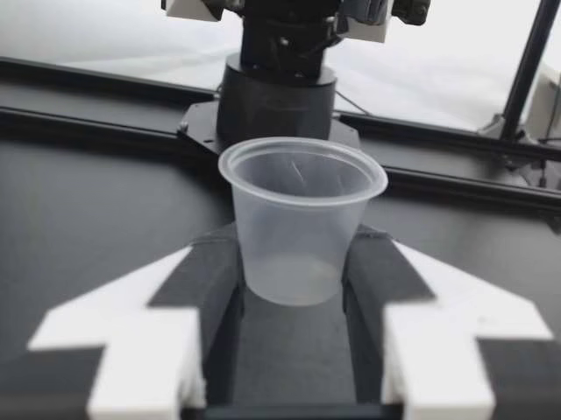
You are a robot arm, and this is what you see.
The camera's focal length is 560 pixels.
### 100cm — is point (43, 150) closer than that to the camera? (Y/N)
Y

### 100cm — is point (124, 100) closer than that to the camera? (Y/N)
Y

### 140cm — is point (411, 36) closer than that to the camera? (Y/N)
Y

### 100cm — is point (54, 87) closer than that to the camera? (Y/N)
Y

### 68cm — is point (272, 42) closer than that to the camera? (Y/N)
Y

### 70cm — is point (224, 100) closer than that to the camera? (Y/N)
Y

